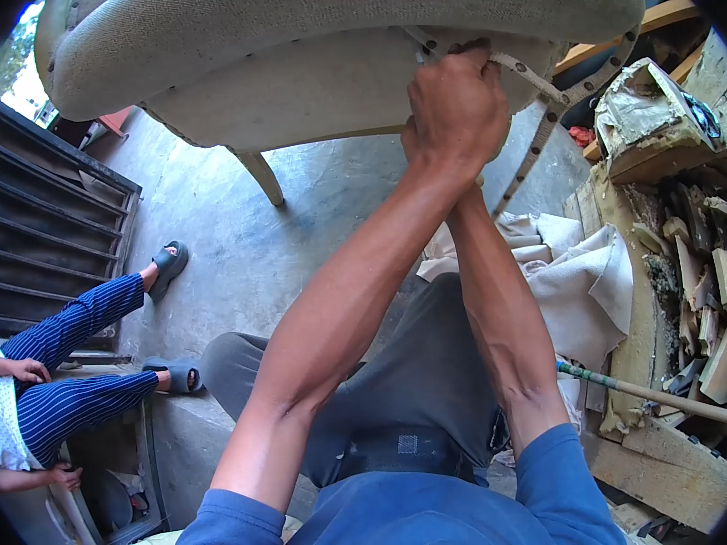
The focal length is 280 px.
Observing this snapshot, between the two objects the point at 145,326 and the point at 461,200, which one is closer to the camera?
the point at 461,200

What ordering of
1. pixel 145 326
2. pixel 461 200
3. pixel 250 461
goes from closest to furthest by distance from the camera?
pixel 250 461 → pixel 461 200 → pixel 145 326

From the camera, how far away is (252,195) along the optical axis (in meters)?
0.884

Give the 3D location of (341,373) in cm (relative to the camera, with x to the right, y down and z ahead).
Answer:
(-1.8, 8.3, 21.9)

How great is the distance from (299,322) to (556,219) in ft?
2.586

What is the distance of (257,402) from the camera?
196 millimetres

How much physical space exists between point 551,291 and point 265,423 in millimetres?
639

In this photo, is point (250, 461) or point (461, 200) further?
point (461, 200)

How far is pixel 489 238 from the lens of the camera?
0.258 metres

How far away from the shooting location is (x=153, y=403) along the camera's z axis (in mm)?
609

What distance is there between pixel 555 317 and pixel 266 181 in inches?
33.03

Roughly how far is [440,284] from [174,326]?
89.1 cm

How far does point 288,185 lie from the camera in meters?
0.872

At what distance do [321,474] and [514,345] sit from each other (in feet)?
1.266

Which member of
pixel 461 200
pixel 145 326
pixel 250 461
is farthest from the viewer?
pixel 145 326

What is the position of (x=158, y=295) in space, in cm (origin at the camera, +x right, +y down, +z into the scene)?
(-73.8, 7.9, 80.6)

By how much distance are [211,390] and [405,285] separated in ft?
1.816

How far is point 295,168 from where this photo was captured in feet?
2.897

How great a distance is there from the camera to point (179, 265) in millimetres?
816

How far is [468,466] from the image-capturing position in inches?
13.82

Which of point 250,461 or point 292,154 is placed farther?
point 292,154

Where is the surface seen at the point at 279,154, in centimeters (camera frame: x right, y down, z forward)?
(-30.3, -42.9, 91.3)

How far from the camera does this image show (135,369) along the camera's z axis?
0.735 meters
